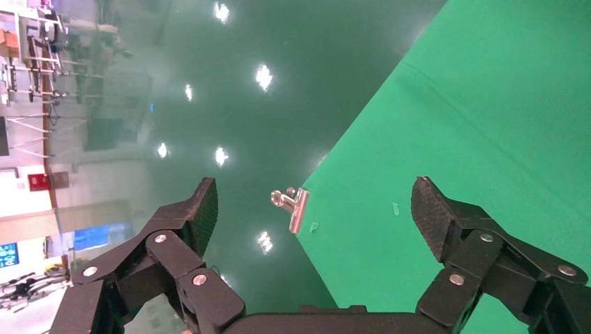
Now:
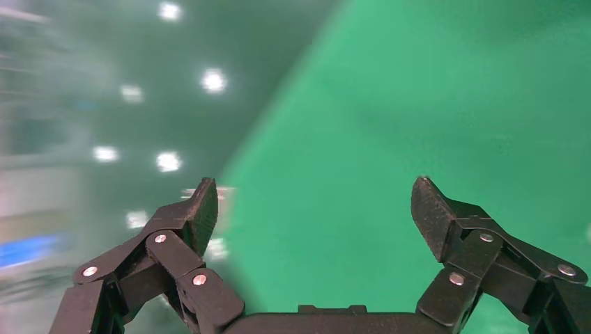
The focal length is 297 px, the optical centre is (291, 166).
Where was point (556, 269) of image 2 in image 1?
on the gripper
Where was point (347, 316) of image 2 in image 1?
on the gripper
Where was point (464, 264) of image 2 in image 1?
on the gripper
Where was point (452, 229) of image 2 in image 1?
on the gripper
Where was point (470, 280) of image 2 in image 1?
on the gripper
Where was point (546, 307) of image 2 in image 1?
on the gripper
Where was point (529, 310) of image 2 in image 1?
on the gripper
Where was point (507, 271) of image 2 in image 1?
on the gripper
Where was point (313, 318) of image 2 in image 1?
on the gripper
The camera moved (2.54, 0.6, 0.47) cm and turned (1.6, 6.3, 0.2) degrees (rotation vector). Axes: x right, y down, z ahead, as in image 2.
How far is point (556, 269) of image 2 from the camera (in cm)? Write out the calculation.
In image 1: it moves with the camera, so can't triangulate
Estimated depth ≈ 9.2 cm
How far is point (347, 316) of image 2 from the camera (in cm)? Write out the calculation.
In image 1: it moves with the camera, so can't triangulate
Estimated depth ≈ 7.2 cm
